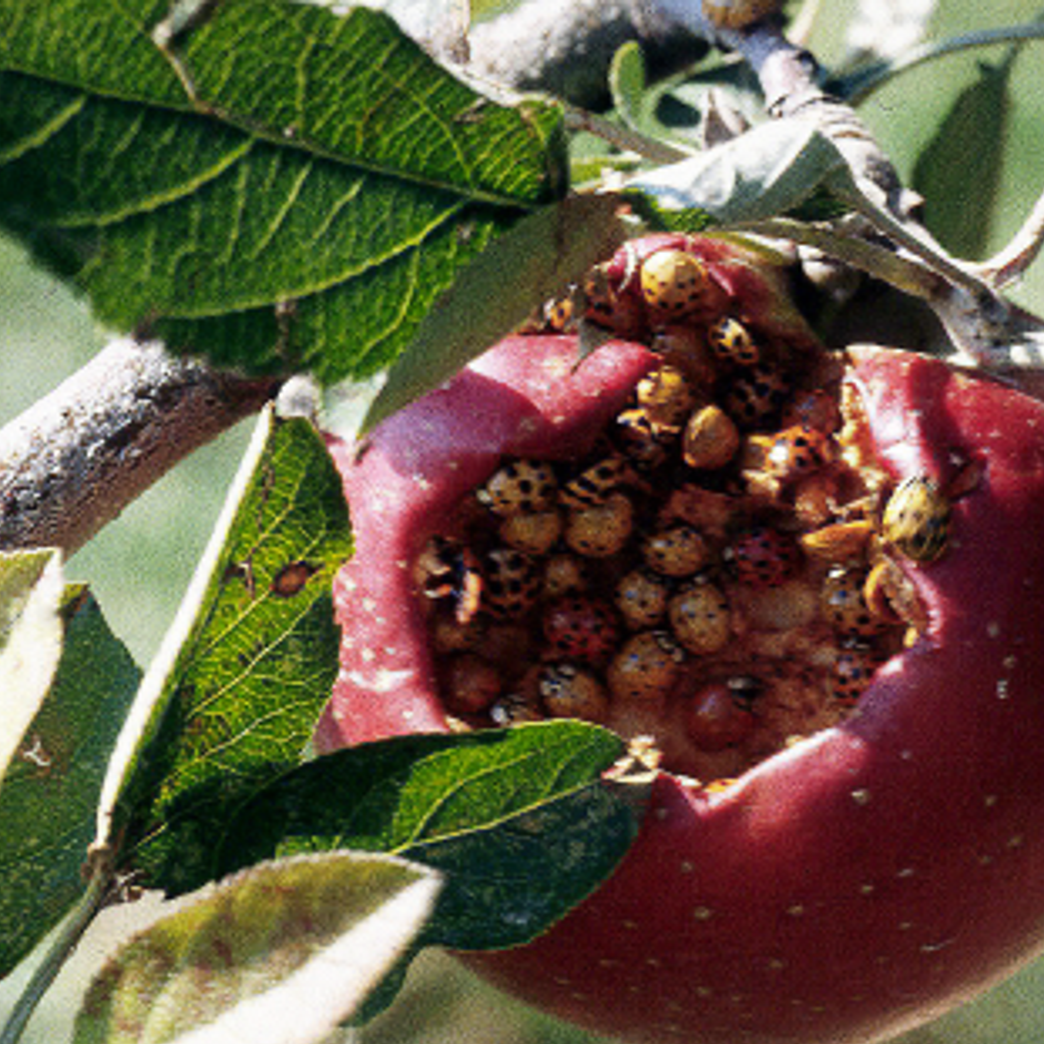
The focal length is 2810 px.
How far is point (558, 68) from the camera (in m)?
0.340
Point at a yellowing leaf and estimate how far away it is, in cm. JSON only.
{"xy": [236, 988], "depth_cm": 20.8}
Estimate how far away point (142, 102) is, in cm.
21.8
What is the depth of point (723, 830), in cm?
25.2
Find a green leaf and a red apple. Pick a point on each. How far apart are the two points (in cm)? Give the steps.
Green leaf: pixel (236, 659), depth ~ 23.5 cm
Red apple: pixel (904, 713), depth ~ 25.1 cm
Difference across the image ~ 5.7 cm
Depth difference = 25.1 - 23.5 = 1.6 cm
Total distance = sqrt(difference across the image**2 + depth difference**2) = sqrt(5.7**2 + 1.6**2) = 5.9 cm
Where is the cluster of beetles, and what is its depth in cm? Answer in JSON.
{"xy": [683, 538], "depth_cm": 27.0}
